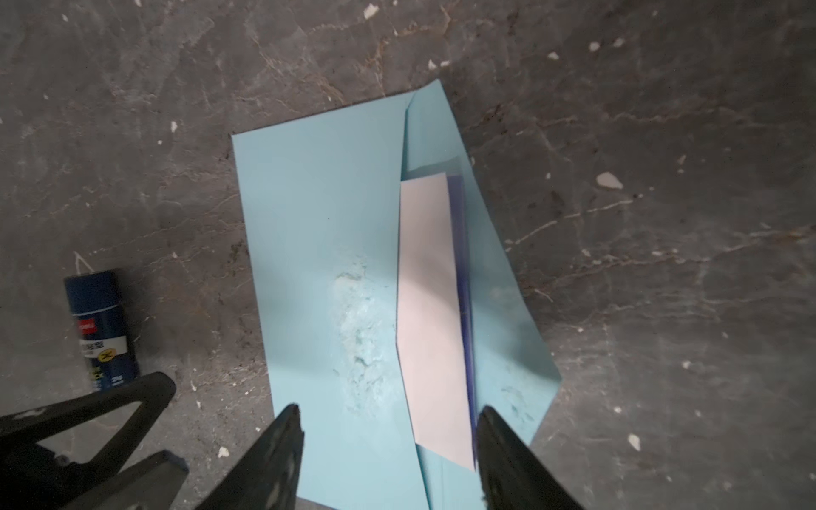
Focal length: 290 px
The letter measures 0.038m across.
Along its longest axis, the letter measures 0.133m.
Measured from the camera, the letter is 0.138m away.
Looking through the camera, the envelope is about 0.157m away.
